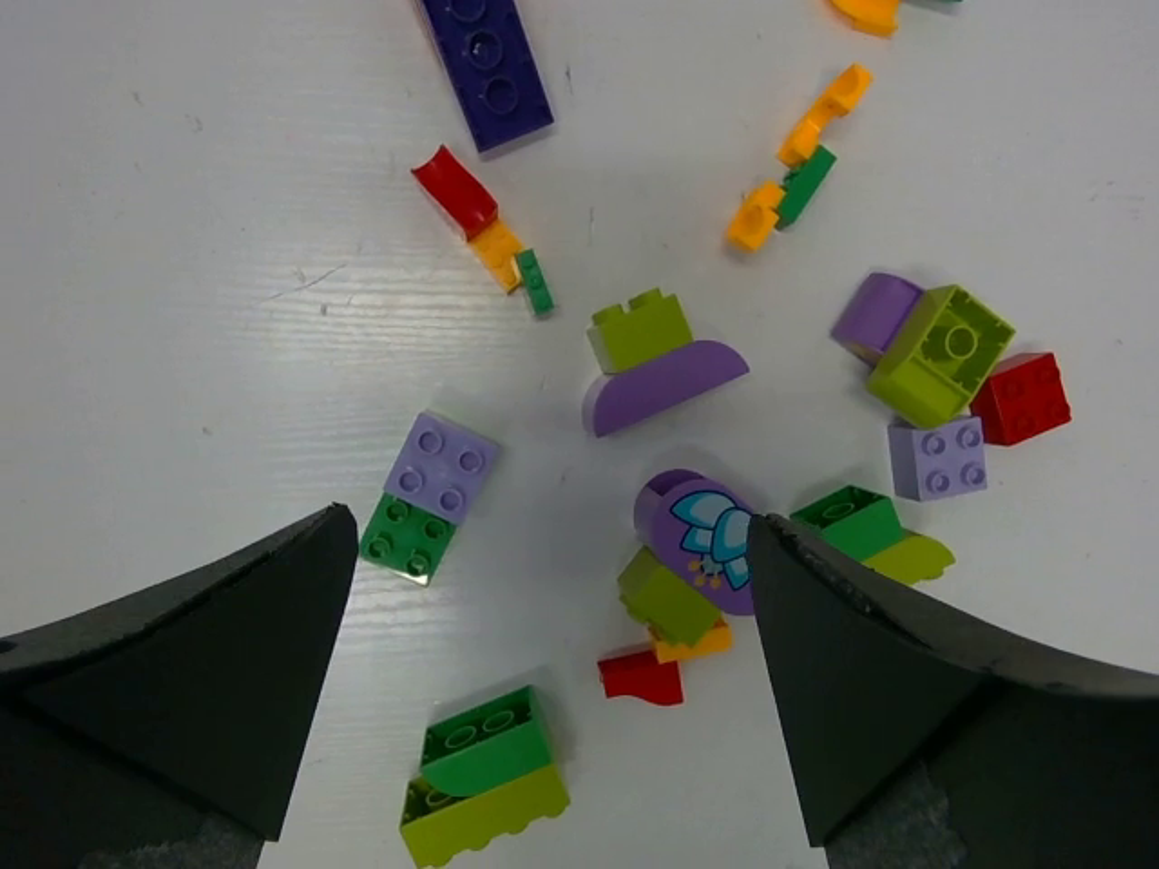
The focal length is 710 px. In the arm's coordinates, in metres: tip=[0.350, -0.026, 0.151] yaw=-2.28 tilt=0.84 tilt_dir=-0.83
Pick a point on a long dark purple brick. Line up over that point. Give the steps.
Long dark purple brick: pixel (486, 62)
Where the gripper would land: (521, 465)
Offset right in the image ~ -0.015 m
Offset up in the image ~ 0.150 m
Image right, in the arm's axes = (cos(yaw), sin(yaw)) = (cos(-2.28), sin(-2.28)) = (-0.651, -0.759)
Image up, in the arm's axes = (-sin(yaw), cos(yaw)) = (0.759, -0.651)
Move = offset right * image right + offset up * image up = -0.015 * (-0.651, -0.759) + 0.150 * (0.759, -0.651) = (0.124, -0.086) m
Target = tip + move = (0.350, -0.026) + (0.124, -0.086) = (0.474, -0.112) m
Length of the move = sqrt(0.124**2 + (-0.086)**2) = 0.151 m
Lined up already (within 0.02 m)? 0.151 >= 0.02, so no
